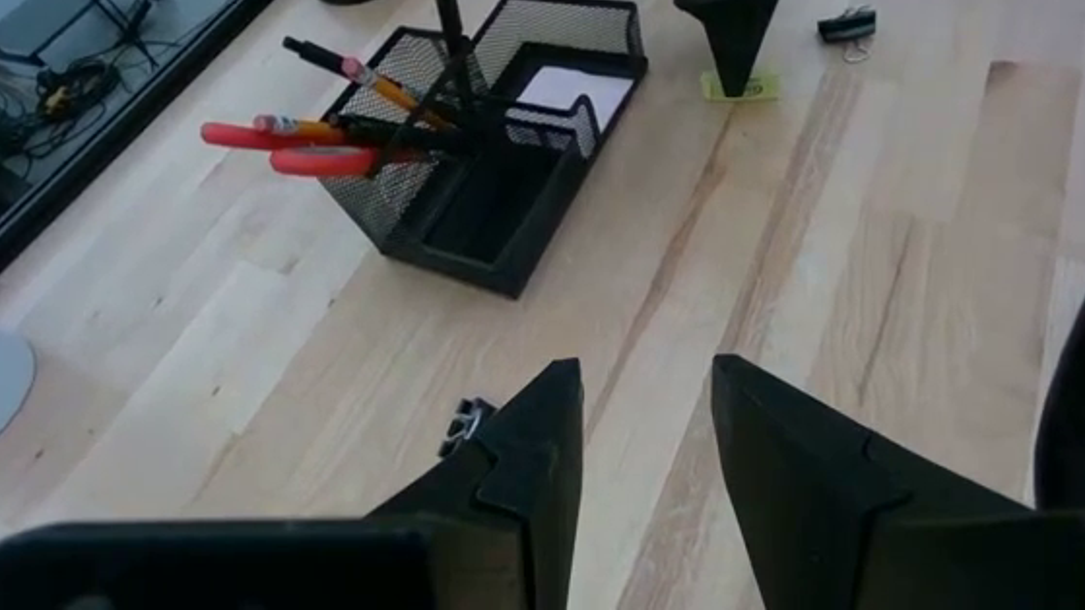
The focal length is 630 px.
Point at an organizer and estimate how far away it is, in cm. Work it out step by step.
Pixel: (459, 212)
Opposite edges: (376, 54), (584, 172)
Apparent size = √((584 − 376)² + (172 − 54)²) = 239 px
Physical size ≈ 13.9 cm
Depth = focal length × physical size / apparent size = 630 × 13.9 / 239 = 36.6 cm
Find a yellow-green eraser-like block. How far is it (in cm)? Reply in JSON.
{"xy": [765, 82], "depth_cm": 41.9}
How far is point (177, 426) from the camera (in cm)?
37.3
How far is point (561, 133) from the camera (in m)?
0.385
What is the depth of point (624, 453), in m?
0.307
